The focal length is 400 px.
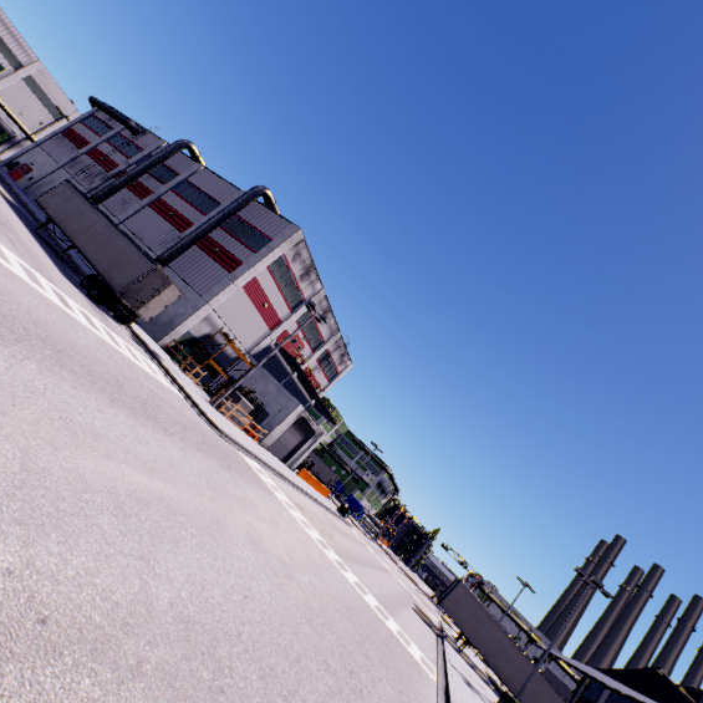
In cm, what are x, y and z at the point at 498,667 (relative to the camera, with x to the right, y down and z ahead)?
(1157, 2487, 3073)

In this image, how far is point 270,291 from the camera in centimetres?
3649

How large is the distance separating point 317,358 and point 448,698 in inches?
1452

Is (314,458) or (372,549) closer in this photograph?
(372,549)

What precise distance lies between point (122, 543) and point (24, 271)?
1338cm

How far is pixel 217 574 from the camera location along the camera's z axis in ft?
24.1

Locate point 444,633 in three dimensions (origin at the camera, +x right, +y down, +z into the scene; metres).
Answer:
(8.29, 25.03, 34.80)

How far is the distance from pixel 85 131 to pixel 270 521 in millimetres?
58202

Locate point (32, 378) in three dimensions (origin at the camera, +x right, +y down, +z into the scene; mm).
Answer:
(-5957, 515, 7682)

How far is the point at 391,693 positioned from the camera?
1000cm

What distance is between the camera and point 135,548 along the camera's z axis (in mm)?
5807

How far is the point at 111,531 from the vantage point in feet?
18.5

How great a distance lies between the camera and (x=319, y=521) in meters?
27.4

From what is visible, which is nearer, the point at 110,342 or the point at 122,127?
the point at 110,342

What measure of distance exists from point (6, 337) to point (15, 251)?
10.7 metres

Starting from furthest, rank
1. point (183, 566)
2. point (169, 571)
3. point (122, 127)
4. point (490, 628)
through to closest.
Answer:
point (122, 127)
point (490, 628)
point (183, 566)
point (169, 571)

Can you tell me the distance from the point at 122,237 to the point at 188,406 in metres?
12.6

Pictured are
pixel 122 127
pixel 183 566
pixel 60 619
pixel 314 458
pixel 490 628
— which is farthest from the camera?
pixel 314 458

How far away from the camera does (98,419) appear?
345 inches

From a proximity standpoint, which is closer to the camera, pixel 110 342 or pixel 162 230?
pixel 110 342

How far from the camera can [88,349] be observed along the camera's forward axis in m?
13.2

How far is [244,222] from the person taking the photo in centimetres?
3660

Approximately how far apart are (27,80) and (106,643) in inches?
3643
